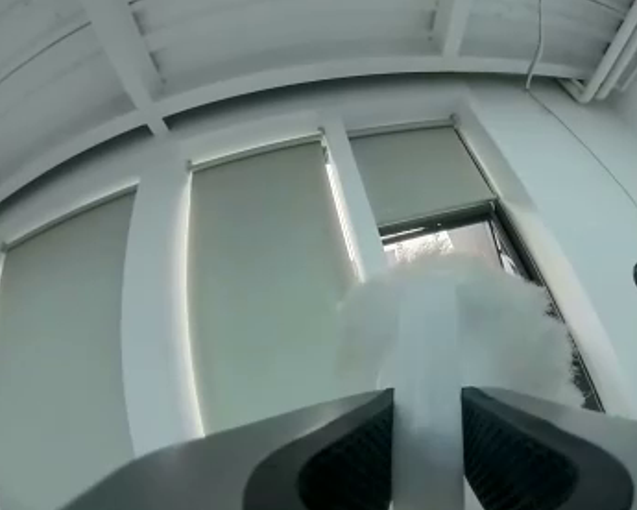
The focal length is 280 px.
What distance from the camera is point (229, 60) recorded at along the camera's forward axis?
137.2 centimetres

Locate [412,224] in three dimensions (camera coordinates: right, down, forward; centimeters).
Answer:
(44.4, -15.1, 128.9)

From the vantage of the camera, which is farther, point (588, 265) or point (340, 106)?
point (340, 106)

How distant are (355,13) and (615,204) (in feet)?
5.67

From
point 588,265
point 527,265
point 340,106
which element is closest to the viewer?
point 588,265

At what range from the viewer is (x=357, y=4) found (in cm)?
115.8

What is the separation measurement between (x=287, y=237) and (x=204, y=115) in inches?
34.68

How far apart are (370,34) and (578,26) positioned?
60.22 inches

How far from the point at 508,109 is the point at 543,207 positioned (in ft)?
2.48

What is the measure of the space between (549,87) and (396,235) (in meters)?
1.70

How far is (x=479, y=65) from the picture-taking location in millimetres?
1290

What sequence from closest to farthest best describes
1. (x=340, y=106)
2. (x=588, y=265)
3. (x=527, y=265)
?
(x=588, y=265)
(x=527, y=265)
(x=340, y=106)

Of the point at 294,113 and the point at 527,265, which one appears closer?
the point at 527,265

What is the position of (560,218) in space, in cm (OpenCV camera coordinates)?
(104.3, -17.2, 90.9)

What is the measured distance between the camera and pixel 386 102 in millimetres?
1405

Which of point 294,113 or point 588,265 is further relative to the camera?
point 294,113

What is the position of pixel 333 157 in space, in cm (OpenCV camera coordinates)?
(5.1, -43.7, 125.3)

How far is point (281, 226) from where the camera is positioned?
1.34m

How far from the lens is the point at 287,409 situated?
99.9 centimetres

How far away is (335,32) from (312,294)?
4.387ft

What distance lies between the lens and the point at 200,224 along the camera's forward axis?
142.5cm

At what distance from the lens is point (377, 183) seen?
54.89 inches

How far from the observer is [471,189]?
129.4 cm
